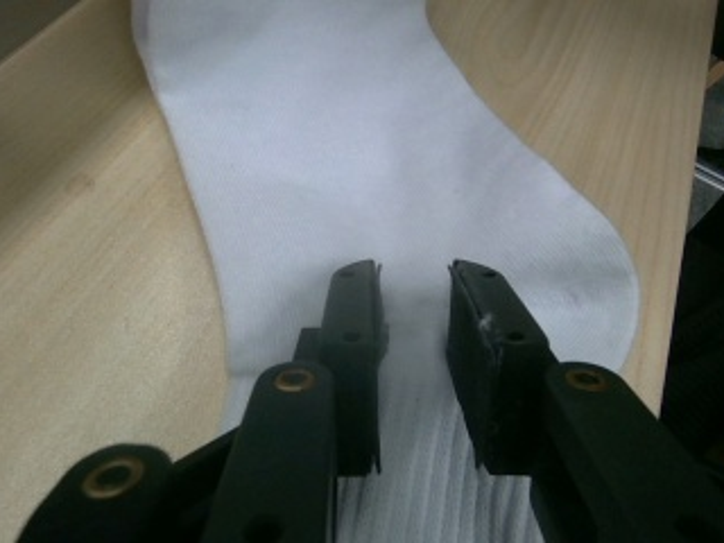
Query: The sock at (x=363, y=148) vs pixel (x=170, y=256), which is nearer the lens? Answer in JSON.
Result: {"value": "pixel (x=170, y=256)"}
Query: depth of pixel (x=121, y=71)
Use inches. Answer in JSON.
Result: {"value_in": 5.0}
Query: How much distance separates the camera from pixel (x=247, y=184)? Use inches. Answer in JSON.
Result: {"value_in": 4.8}
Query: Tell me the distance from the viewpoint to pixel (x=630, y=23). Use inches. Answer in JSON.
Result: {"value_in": 7.6}
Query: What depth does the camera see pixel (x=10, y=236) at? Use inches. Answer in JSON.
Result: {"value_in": 4.1}
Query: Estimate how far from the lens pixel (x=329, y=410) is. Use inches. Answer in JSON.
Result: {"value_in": 2.4}
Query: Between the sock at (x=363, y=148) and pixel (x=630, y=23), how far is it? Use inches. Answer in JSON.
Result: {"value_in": 5.4}
